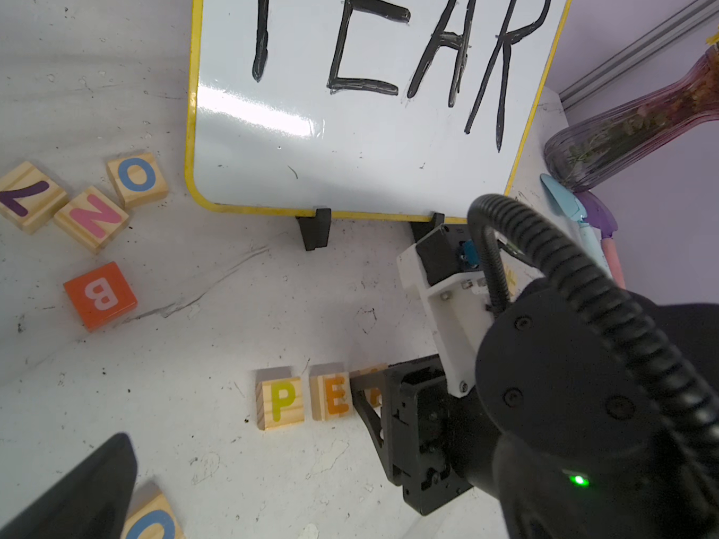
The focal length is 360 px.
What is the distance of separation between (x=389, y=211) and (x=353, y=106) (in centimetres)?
9.7

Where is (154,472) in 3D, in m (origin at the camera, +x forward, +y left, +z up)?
(0.206, 0.123, -0.113)

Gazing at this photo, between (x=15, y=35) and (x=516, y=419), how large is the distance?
0.362 m

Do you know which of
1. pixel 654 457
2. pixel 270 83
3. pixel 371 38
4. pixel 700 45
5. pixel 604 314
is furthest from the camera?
pixel 700 45

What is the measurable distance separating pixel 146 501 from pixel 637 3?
0.917 m

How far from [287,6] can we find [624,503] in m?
0.281

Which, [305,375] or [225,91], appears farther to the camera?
[305,375]

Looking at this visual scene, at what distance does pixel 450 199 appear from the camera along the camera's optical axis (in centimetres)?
38.3

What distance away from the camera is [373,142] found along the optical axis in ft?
1.000

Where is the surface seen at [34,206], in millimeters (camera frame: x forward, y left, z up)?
(190, 193, 35)

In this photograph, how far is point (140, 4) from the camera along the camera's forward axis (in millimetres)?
278

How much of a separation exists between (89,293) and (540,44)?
44.1cm

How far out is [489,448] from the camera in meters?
0.197

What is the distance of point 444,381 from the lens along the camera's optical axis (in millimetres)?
215

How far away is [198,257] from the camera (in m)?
0.254

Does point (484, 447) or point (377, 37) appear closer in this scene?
point (484, 447)

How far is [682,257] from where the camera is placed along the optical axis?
2.233 feet

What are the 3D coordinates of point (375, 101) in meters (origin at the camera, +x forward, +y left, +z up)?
(0.290, -0.012, 0.130)

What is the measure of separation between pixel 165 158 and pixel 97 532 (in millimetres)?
244

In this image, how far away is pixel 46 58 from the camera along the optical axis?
22.5 centimetres

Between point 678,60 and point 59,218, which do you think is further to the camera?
point 678,60

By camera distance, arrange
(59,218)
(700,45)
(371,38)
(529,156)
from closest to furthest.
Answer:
(59,218) → (371,38) → (529,156) → (700,45)

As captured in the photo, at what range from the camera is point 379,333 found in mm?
334
